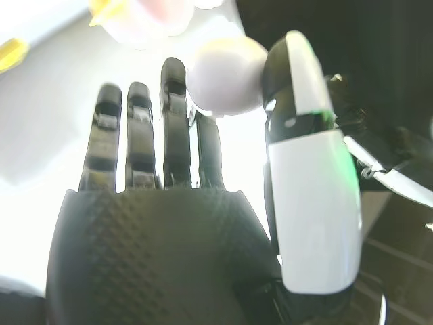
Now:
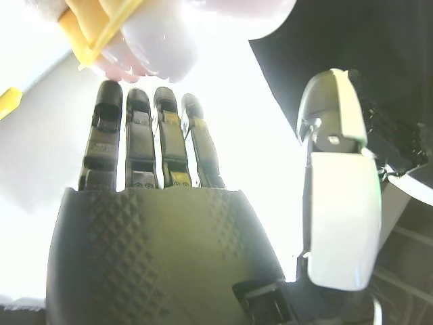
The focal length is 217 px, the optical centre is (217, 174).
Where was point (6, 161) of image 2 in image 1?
out of view
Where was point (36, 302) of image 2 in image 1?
[6, 283]
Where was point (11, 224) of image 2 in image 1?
out of view
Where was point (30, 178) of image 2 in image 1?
[17, 145]
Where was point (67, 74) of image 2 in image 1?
[69, 42]
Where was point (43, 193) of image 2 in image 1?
[28, 163]
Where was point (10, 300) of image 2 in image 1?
out of view
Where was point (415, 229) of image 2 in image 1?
[383, 242]
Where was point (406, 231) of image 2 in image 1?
[375, 243]
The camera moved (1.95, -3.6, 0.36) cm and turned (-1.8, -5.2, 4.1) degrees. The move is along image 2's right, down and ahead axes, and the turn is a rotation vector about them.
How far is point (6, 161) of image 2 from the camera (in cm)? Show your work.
Same point in image 1: out of view, so can't triangulate
Depth ≈ 27.6 cm
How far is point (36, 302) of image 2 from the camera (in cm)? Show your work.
Same point in image 1: (6, 283)
Lens distortion: too large to triangulate
Depth ≈ 33.9 cm
